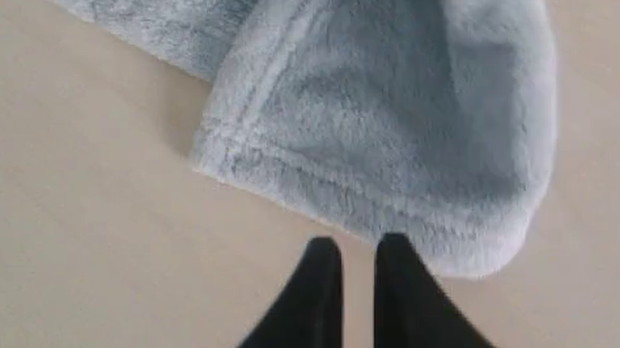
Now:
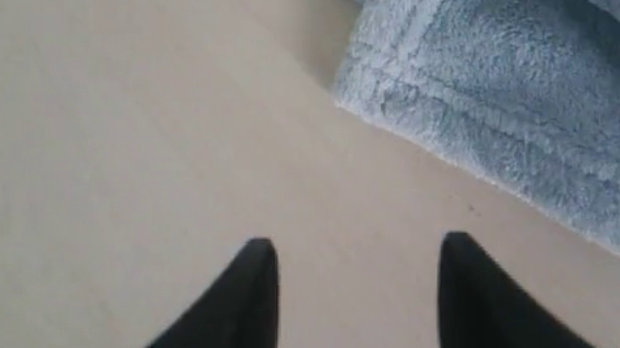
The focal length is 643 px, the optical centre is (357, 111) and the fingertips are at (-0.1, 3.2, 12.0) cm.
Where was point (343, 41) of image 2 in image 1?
[197, 116]
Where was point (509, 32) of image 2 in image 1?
[327, 103]
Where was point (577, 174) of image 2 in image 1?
[380, 208]
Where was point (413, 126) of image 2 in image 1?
[258, 182]
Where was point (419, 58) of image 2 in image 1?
[260, 127]
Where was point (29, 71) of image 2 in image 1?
out of view
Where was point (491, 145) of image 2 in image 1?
[319, 192]
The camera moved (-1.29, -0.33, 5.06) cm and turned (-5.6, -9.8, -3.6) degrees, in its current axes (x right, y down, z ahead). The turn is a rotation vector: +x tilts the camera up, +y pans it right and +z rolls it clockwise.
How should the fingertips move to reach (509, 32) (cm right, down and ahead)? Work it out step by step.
Match in image 1: (327, 103)
Lens distortion: small
Corrected for the turn = (327, 103) rotated by (5.6, 9.8, 3.6) degrees = (440, 41)
Shift in x = 440 − 509 = -69 px
Pixels from centre = 440 − 357 = 83 px
Depth = (focal length × move right − pixels from centre × move ahead) / shift = (643 × (-1.29) − 83 × 5.06) / (-69) = (-829.47 − 419.98) / (-69) = -1249.45 / (-69) = 18.1 cm
Right of the camera = (x − centre x) × depth / focal length = (509 − 357) × 18.1 / 643 = 4.3 cm
Down from the camera = (y − centre y) × depth / focal length = (32 − 111) × 18.1 / 643 = -2.2 cm
Offset = (right, down, depth) − fingertips = (4.3, -2.2, 18.1) − (-0.1, 3.2, 12.0) = (4.4, -5.4, 6.1) cm
Would the fingertips close on that exact spot? no
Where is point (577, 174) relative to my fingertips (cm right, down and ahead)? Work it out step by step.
Match in image 1: (380, 208)
Lens distortion: small
Corrected for the turn = (380, 208) rotated by (5.6, 9.8, 3.6) degrees = (487, 150)
Shift in x = 487 − 577 = -90 px
Pixels from centre = 487 − 357 = 130 px
Depth = (focal length × move right − pixels from centre × move ahead) / shift = (643 × (-1.29) − 130 × 5.06) / (-90) = (-829.47 − 657.8) / (-90) = -1487.27 / (-90) = 16.5 cm
Right of the camera = (x − centre x) × depth / focal length = (577 − 357) × 16.5 / 643 = 5.6 cm
Down from the camera = (y − centre y) × depth / focal length = (174 − 111) × 16.5 / 643 = 1.6 cm
Offset = (right, down, depth) − fingertips = (5.6, 1.6, 16.5) − (-0.1, 3.2, 12.0) = (5.7, -1.6, 4.5) cm
Would the fingertips close on that exact spot? no
